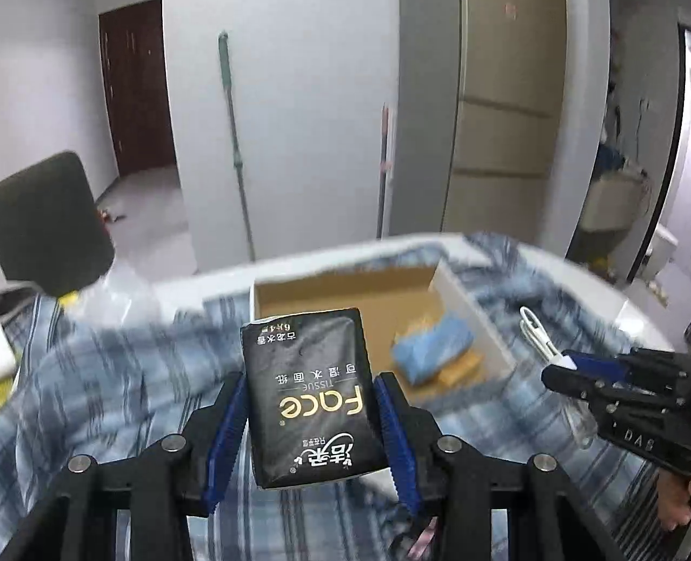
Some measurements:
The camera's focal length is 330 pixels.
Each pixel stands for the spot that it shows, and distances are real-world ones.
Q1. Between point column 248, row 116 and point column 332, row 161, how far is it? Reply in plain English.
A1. The direct distance between point column 332, row 161 and point column 248, row 116 works out to 41.1 cm.

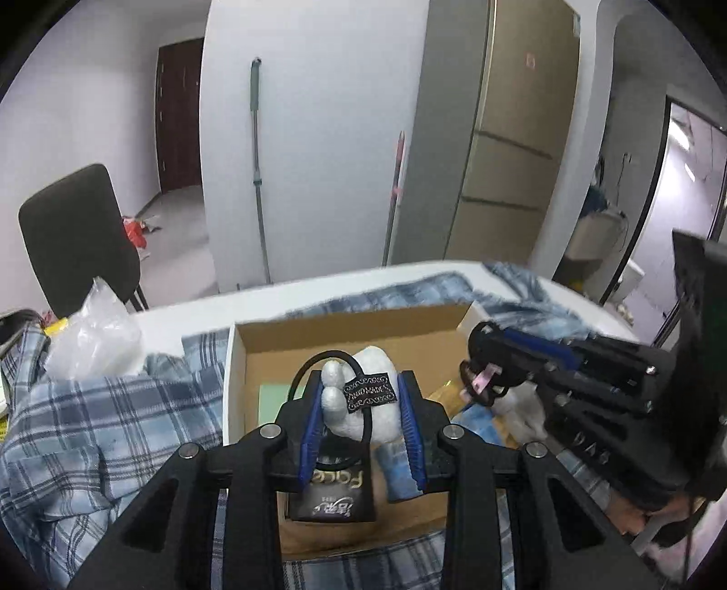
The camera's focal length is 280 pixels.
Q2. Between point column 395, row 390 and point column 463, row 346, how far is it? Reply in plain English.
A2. The direct distance between point column 463, row 346 and point column 395, row 390 works out to 19.8 cm.

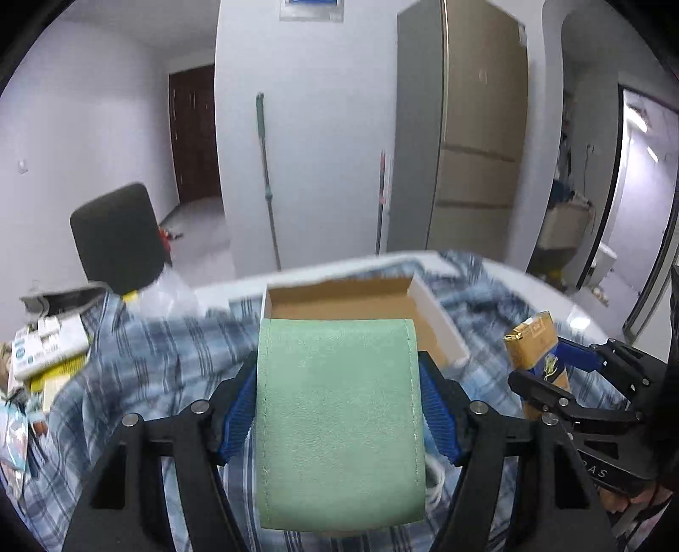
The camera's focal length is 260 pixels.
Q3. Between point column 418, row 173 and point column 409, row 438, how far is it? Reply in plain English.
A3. The direct distance between point column 409, row 438 and point column 418, row 173 works out to 122.9 cm.

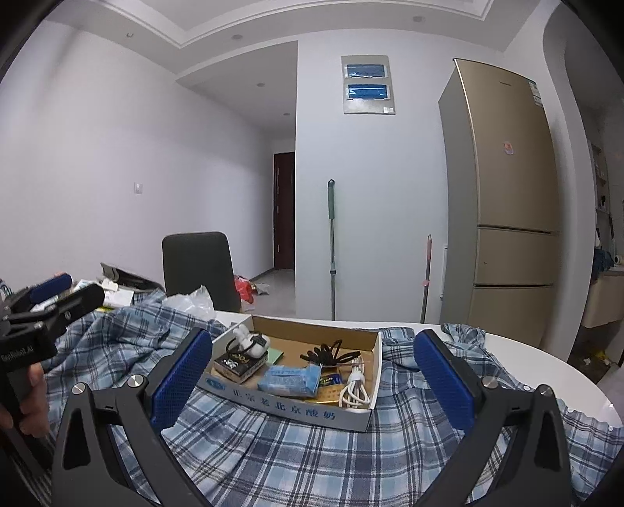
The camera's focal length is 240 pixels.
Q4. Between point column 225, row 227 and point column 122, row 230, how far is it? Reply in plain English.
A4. The direct distance between point column 122, row 230 and point column 225, row 227 works out to 151.8 cm.

